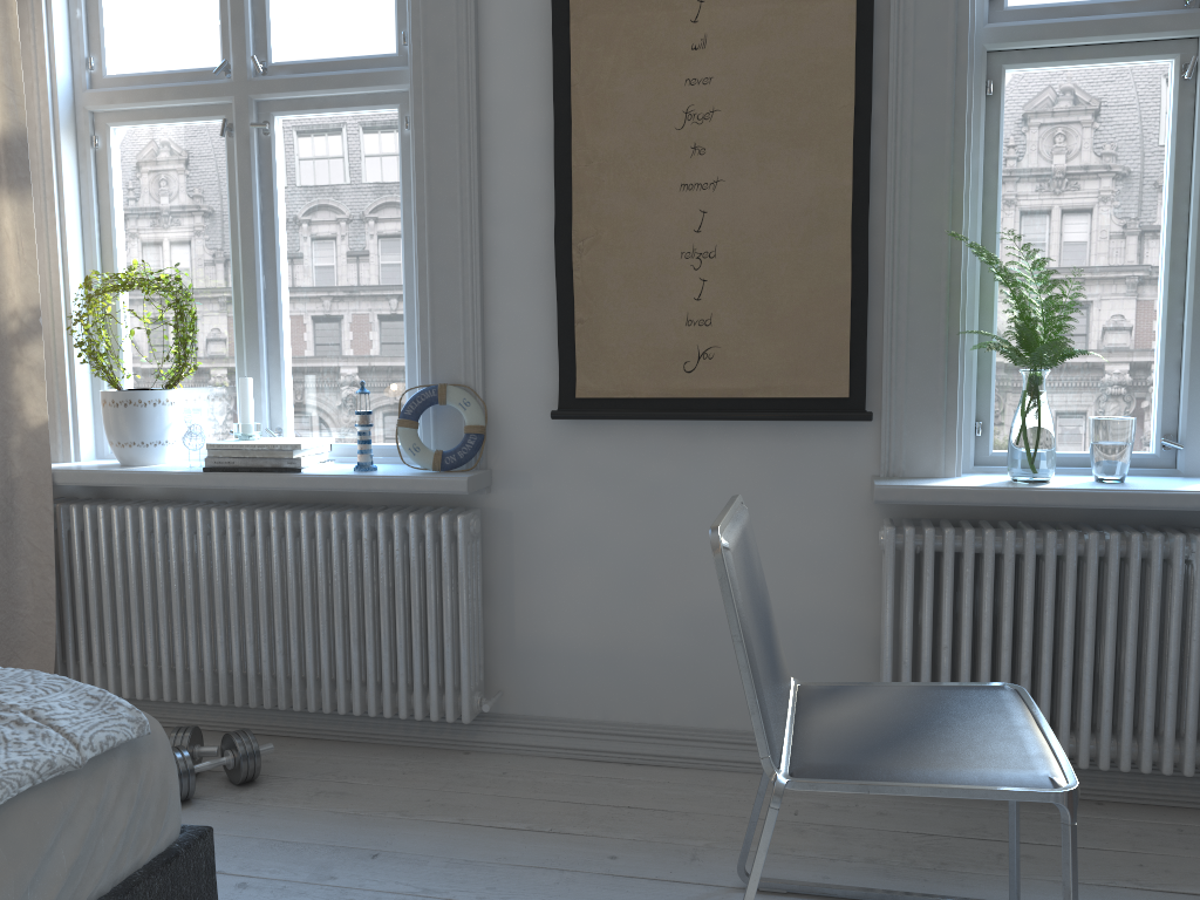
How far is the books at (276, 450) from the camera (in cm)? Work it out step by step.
Edge pixels: (206, 449), (330, 449)
True size ≈ 33.6 cm
Size in pixels = 330 − 206 = 124 px
Focal length ≈ 1040 px
Distance from the camera = focal length × true size / size in pixels = 1040 × 33.6 / 124 = 281.8 cm
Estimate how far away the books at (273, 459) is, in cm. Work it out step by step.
Edge pixels: (205, 458), (327, 457)
True size ≈ 33.1 cm
Size in pixels = √((327 − 205)² + (458 − 457)²) = 122 px
Distance from the camera = focal length × true size / size in pixels = 1040 × 33.1 / 122 = 282.2 cm
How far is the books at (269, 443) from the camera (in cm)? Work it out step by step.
Edge pixels: (206, 442), (331, 444)
True size ≈ 33.5 cm
Size in pixels = √((331 − 206)² + (444 − 442)²) = 125 px
Distance from the camera = focal length × true size / size in pixels = 1040 × 33.5 / 125 = 278.7 cm
